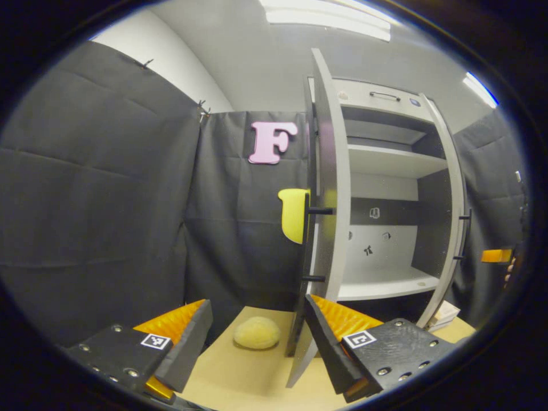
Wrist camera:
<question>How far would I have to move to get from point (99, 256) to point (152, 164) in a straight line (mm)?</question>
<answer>about 549 mm</answer>
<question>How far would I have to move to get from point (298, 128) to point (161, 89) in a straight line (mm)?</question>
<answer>about 905 mm</answer>
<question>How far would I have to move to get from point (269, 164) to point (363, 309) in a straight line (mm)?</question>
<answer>about 1013 mm</answer>
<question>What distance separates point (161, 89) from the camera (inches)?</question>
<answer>about 27 in</answer>
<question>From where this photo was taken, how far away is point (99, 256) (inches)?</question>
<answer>about 17 in</answer>
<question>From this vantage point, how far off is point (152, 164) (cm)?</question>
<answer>about 73 cm</answer>
